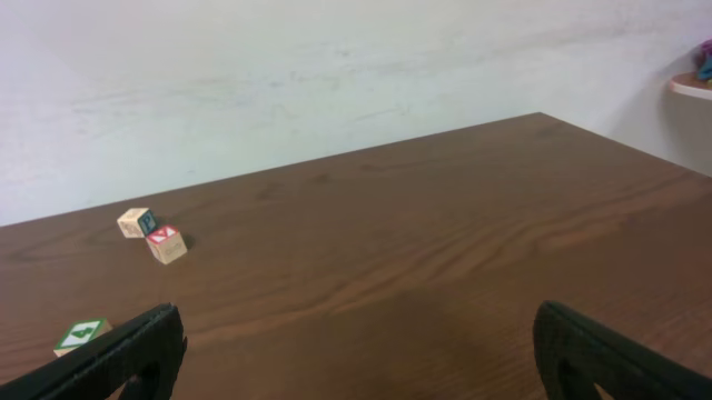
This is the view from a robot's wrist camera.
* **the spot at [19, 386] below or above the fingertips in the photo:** below
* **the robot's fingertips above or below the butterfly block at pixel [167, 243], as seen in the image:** below
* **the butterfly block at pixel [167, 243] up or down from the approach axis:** down
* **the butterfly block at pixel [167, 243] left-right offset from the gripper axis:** 22 cm left
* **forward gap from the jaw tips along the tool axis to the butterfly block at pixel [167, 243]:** 29 cm
